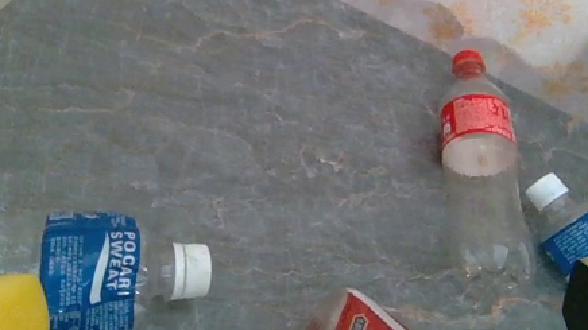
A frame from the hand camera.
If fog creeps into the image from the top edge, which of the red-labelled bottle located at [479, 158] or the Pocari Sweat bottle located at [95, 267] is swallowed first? the red-labelled bottle
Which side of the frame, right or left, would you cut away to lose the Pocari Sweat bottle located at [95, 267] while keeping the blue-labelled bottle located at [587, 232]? left
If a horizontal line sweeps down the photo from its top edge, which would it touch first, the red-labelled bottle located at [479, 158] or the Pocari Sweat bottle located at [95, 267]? the red-labelled bottle
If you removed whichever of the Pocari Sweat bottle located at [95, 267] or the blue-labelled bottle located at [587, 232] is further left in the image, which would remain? the blue-labelled bottle
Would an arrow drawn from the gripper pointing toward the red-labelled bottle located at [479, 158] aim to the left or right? right
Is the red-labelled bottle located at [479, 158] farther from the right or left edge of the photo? left
